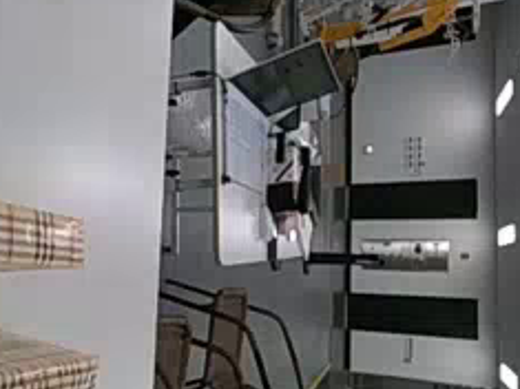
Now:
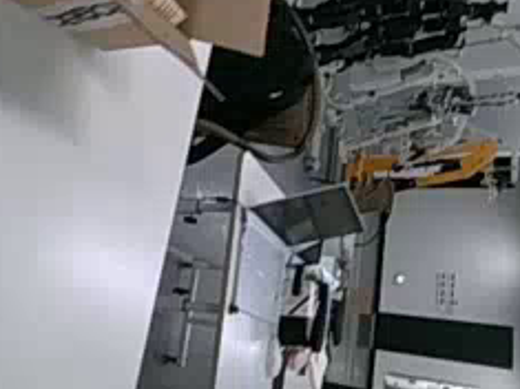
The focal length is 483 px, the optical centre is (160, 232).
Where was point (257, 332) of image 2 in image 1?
[249, 200]
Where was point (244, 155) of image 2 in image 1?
[216, 26]
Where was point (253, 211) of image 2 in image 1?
[232, 82]
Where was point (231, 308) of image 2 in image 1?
[223, 178]
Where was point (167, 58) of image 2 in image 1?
out of view
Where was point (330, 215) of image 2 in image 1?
[305, 77]
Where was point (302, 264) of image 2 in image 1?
[282, 132]
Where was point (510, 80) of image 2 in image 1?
out of view
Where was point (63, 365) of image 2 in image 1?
[99, 219]
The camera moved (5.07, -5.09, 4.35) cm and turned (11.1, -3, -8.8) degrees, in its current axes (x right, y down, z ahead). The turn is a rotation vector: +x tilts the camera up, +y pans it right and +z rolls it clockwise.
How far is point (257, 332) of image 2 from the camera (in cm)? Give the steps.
Match in image 1: (249, 200)
Lens distortion: small
With the camera's turn undone = (249, 200) rotated by (-11.1, 3, 8.8) degrees = (273, 310)
Shift in y = 310 - 332 = -22 px
Pixels from centre = 310 - 232 = 78 px
Depth = (focal length × move down - pixels from centre × move ahead) / shift = (483 × (-5.09) - 78 × 4.35) / (-22) = (-2458.47 - 339.3) / (-22) = -2797.77 / (-22) = 127.2 cm
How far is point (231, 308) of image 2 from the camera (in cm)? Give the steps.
Match in image 1: (223, 178)
Lens distortion: small
With the camera's turn undone = (223, 178) rotated by (-11.1, 3, 8.8) degrees = (249, 284)
Shift in y = 284 - 308 = -24 px
Pixels from centre = 284 - 232 = 52 px
Depth = (focal length × move down - pixels from centre × move ahead) / shift = (483 × (-5.09) - 52 × 4.35) / (-24) = (-2458.47 - 226.2) / (-24) = -2684.67 / (-24) = 111.9 cm
